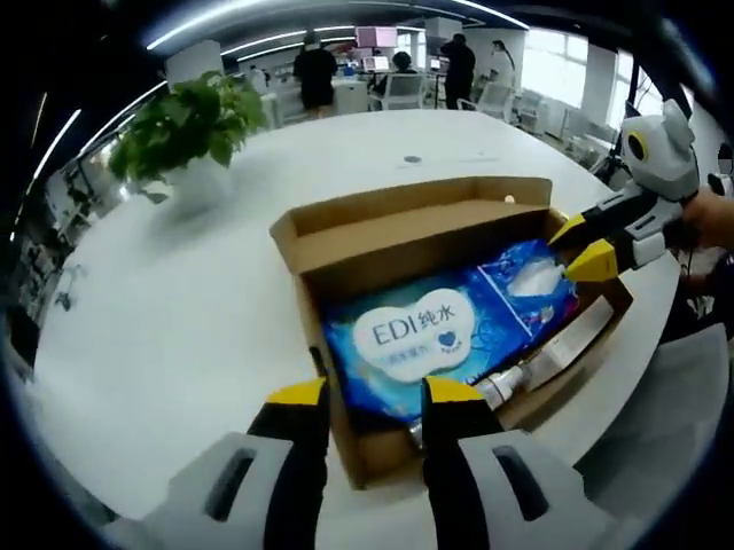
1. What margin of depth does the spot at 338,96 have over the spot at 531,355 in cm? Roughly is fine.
215 centimetres
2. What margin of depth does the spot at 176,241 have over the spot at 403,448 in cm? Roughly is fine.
21 centimetres
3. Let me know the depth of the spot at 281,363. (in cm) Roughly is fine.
22 centimetres
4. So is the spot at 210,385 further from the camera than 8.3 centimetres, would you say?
yes
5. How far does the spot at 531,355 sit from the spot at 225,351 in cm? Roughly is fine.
32 centimetres
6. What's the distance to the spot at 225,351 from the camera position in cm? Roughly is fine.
22 centimetres
